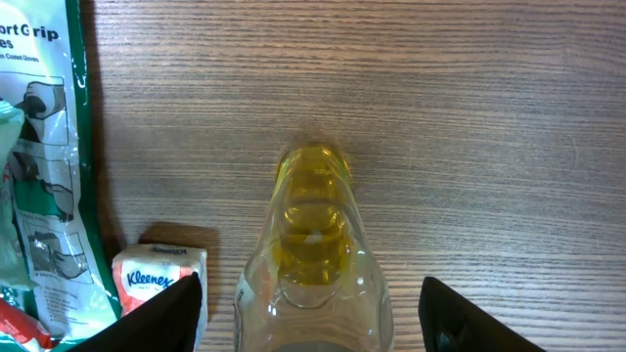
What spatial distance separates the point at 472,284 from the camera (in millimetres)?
229

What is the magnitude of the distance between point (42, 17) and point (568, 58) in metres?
0.29

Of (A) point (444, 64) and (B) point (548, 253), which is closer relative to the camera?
(A) point (444, 64)

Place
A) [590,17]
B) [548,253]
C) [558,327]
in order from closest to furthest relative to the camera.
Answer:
[590,17] < [548,253] < [558,327]

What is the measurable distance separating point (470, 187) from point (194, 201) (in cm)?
18.2

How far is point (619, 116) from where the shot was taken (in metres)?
0.19

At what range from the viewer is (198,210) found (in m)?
0.21

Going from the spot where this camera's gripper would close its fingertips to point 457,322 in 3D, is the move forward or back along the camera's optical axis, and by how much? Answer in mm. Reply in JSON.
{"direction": "back", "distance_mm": 22}

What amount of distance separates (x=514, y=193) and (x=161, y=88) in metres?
0.23

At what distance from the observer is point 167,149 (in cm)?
20.0

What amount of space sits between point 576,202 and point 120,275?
29.8 centimetres

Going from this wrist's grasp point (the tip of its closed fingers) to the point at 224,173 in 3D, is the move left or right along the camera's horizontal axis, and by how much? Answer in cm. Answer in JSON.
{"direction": "left", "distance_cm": 5.5}

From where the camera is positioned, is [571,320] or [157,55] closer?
[157,55]

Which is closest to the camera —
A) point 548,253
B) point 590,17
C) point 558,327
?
point 590,17

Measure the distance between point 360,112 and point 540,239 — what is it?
154 mm

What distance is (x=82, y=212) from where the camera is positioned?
0.20m

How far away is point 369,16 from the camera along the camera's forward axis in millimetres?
174

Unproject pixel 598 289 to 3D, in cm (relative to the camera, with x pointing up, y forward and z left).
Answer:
(-8.3, 22.9, -21.0)

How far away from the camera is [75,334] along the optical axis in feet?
0.77

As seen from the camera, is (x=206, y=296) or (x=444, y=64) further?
(x=206, y=296)

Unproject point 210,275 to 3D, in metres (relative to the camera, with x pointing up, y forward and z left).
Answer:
(-0.072, 0.230, 0.072)

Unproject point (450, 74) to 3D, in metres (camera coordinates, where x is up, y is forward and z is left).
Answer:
(0.058, 0.183, -0.081)

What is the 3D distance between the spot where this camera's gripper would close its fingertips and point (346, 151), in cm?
11.7

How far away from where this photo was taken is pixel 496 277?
0.744 ft

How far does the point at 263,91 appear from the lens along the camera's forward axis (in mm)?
188

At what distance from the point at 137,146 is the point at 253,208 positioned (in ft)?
0.27

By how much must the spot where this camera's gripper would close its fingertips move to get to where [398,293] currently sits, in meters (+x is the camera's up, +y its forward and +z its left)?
(-0.052, 0.138, -0.065)
